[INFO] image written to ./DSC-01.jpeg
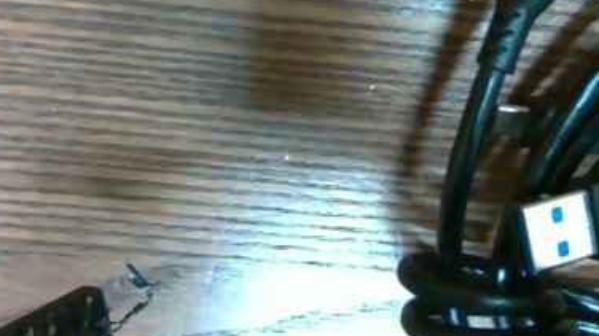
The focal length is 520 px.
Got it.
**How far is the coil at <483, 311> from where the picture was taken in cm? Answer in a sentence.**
The coil at <483, 311> sits about 9.6 cm away.

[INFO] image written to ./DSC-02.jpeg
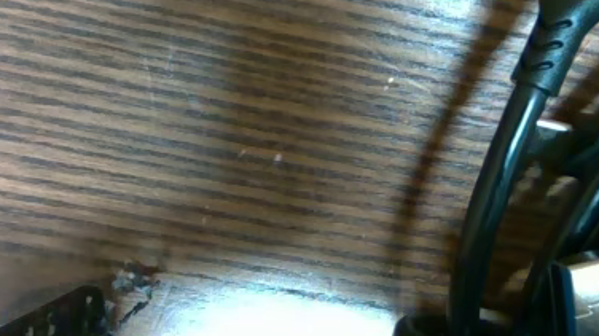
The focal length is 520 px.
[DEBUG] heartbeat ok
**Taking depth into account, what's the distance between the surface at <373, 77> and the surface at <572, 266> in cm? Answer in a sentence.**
It comes to 4.5 cm.

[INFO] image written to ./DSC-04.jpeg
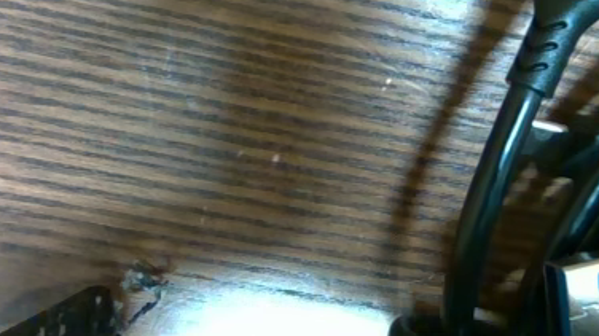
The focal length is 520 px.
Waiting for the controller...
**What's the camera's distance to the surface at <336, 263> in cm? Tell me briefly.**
Estimated at 10.2 cm.

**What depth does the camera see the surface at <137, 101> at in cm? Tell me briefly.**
Roughly 9.5 cm from the viewpoint.

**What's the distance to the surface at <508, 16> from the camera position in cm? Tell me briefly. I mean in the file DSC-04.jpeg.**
About 8.7 cm.

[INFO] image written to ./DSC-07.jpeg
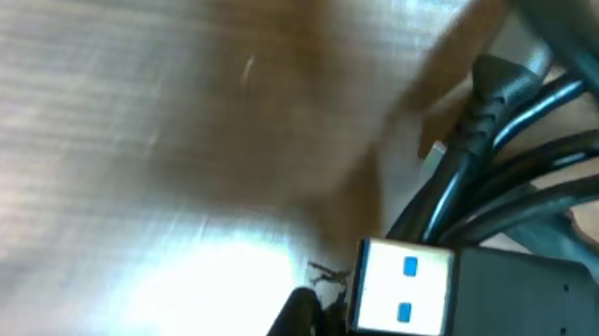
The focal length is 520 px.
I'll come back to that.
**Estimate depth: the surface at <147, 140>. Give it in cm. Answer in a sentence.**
It's about 10.5 cm away.

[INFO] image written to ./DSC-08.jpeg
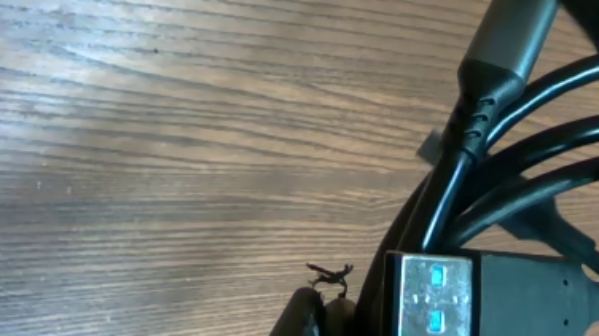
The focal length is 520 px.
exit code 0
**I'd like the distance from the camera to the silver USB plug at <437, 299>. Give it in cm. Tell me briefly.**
Around 8.2 cm.

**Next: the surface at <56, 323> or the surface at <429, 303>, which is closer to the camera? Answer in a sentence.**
That's the surface at <429, 303>.

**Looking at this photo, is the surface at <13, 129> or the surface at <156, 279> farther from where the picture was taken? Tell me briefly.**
The surface at <156, 279>, I'd say.

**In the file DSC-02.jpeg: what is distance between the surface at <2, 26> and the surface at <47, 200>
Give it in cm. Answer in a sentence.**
My estimate is 3.1 cm.

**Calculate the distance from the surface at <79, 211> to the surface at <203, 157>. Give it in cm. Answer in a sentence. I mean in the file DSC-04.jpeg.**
I get 2.5 cm.

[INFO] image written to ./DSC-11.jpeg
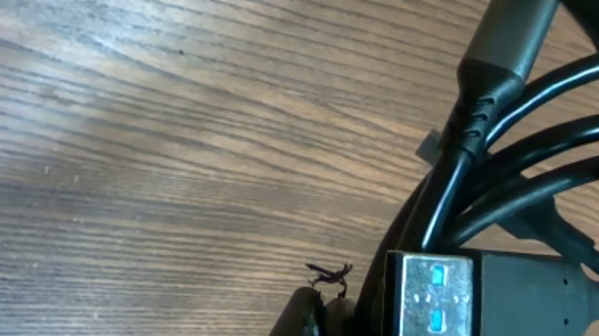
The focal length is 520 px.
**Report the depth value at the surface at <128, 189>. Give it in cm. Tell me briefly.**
Close to 27.2 cm.

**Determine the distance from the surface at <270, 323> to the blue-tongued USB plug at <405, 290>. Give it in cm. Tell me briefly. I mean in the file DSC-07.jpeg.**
5.7 cm

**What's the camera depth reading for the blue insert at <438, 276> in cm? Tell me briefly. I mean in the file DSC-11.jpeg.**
About 8.1 cm.

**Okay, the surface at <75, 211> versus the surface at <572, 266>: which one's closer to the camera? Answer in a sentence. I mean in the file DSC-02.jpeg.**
That's the surface at <572, 266>.

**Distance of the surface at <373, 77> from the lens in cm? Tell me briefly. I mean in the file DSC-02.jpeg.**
Approximately 9.1 cm.

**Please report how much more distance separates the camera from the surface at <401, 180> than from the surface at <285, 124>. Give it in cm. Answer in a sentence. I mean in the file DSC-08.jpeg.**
The surface at <401, 180> sits 5.5 cm further back.

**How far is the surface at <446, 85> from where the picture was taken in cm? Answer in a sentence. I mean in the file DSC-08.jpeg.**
I'd say 38.5 cm.

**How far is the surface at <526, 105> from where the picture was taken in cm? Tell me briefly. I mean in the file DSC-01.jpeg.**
11.0 cm from the camera.

